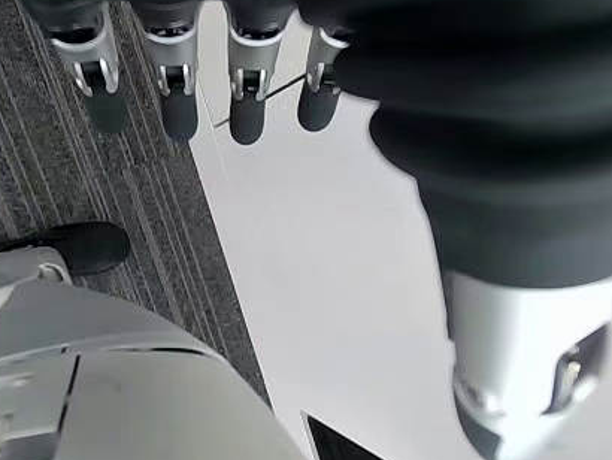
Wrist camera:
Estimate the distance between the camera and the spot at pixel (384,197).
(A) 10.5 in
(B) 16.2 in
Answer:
B
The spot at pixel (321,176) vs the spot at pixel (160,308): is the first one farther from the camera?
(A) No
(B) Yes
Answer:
A
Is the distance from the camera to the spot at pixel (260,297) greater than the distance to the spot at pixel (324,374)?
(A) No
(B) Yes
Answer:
B
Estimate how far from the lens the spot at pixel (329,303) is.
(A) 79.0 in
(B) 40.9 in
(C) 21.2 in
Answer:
C
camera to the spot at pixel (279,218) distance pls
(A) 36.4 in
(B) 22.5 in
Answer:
B
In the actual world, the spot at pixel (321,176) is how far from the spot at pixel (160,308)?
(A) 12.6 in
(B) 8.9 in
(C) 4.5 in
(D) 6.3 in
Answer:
A
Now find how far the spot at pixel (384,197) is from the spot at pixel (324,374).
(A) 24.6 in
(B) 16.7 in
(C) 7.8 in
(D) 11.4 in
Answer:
D
